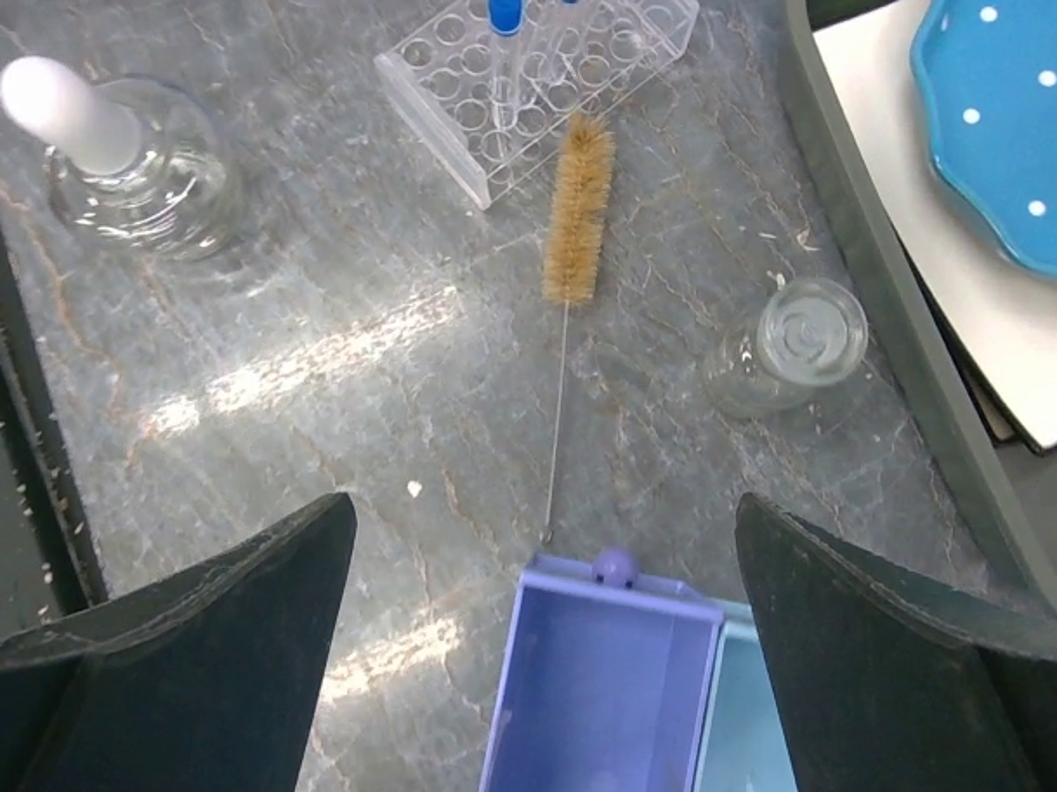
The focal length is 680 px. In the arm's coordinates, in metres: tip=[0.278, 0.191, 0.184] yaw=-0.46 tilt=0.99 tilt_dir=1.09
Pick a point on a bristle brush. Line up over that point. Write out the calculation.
Bristle brush: at (584, 172)
Spot straight below the gripper: (534, 508)
Offset right in the picture ≈ 0.022 m
Offset up in the picture ≈ 0.155 m
Picture right, in the arm's axes = (cos(yaw), sin(yaw)) = (cos(-0.46), sin(-0.46)) = (0.896, -0.444)
Picture up, in the arm's axes = (-sin(yaw), cos(yaw)) = (0.444, 0.896)
Move = offset right × picture right + offset up × picture up = 0.022 × (0.896, -0.444) + 0.155 × (0.444, 0.896) = (0.089, 0.129) m
Target = tip + move = (0.278, 0.191) + (0.089, 0.129) = (0.367, 0.320) m
Distance to move = √(0.089² + 0.129²) = 0.157 m
Lined up already (within 0.02 m)? 0.157 ≥ 0.02, so no
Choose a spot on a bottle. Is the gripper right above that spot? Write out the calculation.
Bottle: at (141, 169)
Spot straight below the gripper: (534, 508)
Offset right in the picture ≈ -0.159 m
Offset up in the picture ≈ 0.137 m
Picture right, in the arm's axes = (cos(yaw), sin(yaw)) = (cos(-0.46), sin(-0.46)) = (0.896, -0.444)
Picture up, in the arm's axes = (-sin(yaw), cos(yaw)) = (0.444, 0.896)
Move = offset right × picture right + offset up × picture up = -0.159 × (0.896, -0.444) + 0.137 × (0.444, 0.896) = (-0.082, 0.193) m
Target = tip + move = (0.278, 0.191) + (-0.082, 0.193) = (0.196, 0.384) m
Distance to move = √((-0.082)² + 0.193²) = 0.210 m
Lined up (within 0.02 m)? 0.210 ≥ 0.02, so no
